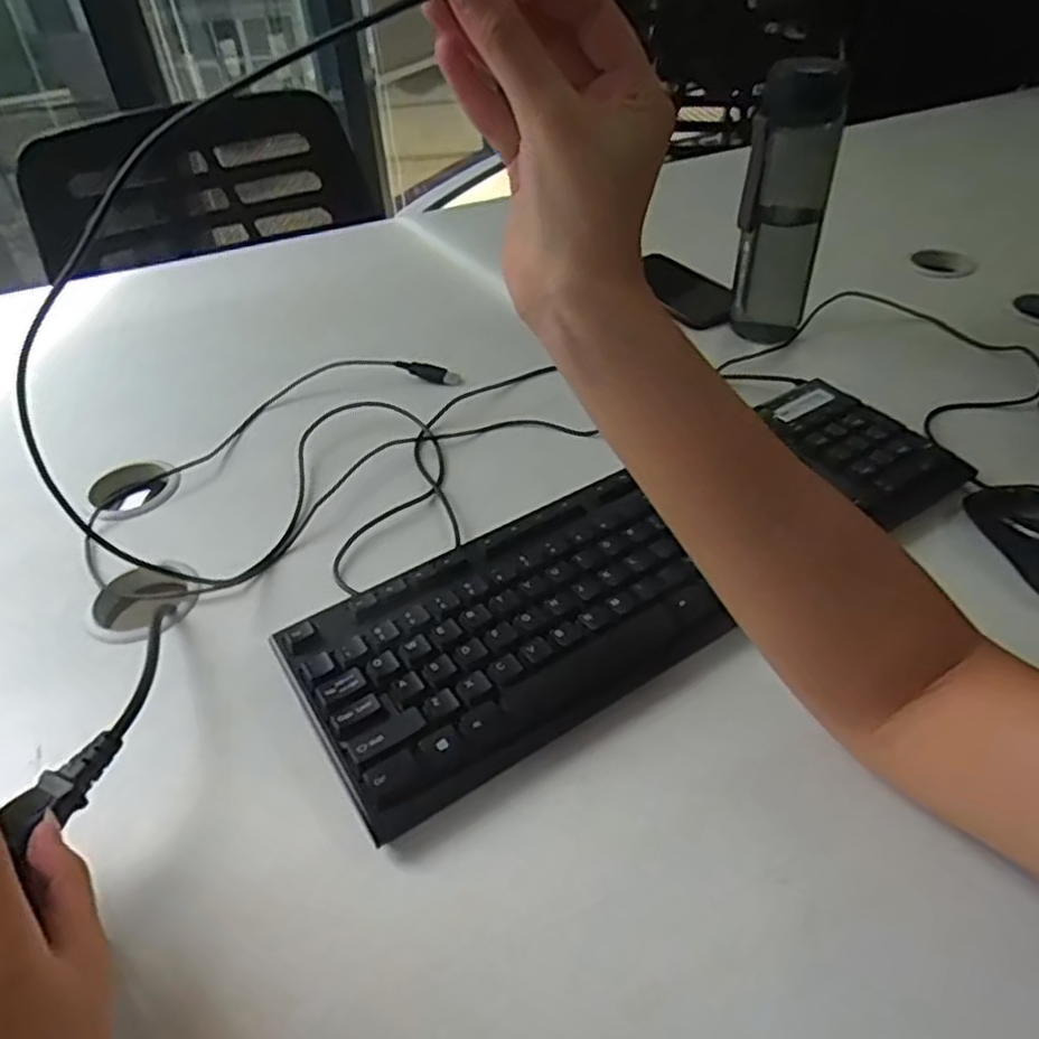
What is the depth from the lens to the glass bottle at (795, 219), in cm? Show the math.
Edges: (809, 57), (762, 343)
Real span parallel to the image plane ≈ 23.7 cm
Apparent span = √((809 − 762)² + (343 − 57)²) = 290 px
Focal length ≈ 760 px
Distance = focal length × real span / apparent span = 760 × 23.7 / 290 = 62.1 cm
